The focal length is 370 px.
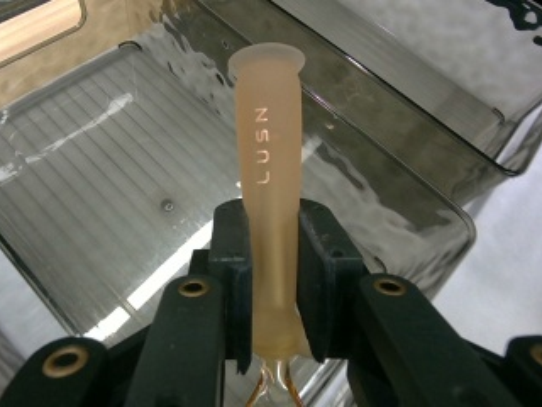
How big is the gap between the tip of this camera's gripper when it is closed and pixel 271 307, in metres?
0.031

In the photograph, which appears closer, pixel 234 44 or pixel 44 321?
pixel 44 321

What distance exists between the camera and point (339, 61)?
21.0 centimetres

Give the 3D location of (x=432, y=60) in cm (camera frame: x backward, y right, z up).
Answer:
(-33.5, 14.1, 12.6)

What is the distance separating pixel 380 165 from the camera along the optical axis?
0.620ft

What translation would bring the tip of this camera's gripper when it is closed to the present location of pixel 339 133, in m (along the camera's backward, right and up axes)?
(-0.081, 0.036, 0.044)

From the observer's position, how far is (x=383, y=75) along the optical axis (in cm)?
32.1

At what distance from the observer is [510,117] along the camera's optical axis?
324mm

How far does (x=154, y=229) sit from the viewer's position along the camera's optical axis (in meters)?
0.217

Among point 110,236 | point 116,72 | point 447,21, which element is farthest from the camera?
point 447,21

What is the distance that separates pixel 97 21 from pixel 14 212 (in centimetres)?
14.4

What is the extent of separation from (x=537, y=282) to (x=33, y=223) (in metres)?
0.327

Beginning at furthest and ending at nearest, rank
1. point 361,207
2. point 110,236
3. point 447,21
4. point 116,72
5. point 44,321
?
point 447,21 > point 116,72 > point 361,207 > point 110,236 > point 44,321

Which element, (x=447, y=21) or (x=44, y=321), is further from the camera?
(x=447, y=21)

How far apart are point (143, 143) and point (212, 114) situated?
5.5 cm

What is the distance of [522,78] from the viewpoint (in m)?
0.302

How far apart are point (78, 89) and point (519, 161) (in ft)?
0.915

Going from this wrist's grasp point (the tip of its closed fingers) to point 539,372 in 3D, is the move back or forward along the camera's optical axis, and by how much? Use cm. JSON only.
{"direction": "back", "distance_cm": 5.7}

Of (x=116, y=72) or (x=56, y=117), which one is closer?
(x=56, y=117)

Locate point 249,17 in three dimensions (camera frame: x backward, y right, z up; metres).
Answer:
(-0.224, -0.013, 0.113)

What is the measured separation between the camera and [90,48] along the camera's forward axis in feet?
0.836

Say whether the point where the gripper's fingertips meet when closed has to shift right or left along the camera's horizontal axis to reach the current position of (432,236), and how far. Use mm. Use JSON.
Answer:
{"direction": "right", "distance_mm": 82}

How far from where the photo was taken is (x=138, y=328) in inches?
7.54

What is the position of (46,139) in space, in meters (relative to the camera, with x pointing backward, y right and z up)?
(-0.226, -0.146, 0.041)

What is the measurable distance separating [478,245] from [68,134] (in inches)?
11.34

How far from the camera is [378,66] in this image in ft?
1.062

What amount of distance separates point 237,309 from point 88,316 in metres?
0.151
